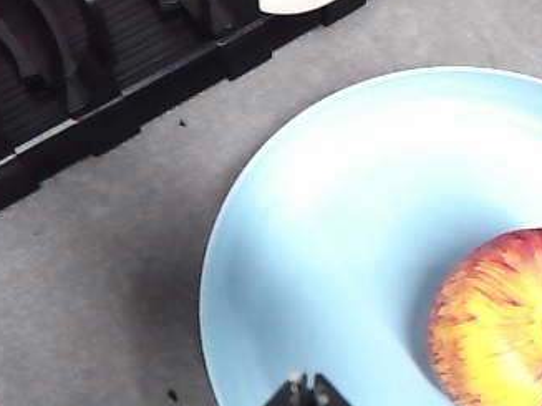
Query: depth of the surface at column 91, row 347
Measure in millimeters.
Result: Approximately 297 mm
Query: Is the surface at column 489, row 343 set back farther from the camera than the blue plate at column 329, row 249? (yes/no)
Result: No
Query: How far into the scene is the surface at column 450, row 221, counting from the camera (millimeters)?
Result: Approximately 311 mm
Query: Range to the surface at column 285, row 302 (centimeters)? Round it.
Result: Approximately 30 cm
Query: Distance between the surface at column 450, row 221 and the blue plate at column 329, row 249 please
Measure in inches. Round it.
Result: Approximately 2 in
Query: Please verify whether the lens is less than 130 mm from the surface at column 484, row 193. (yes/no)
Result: No
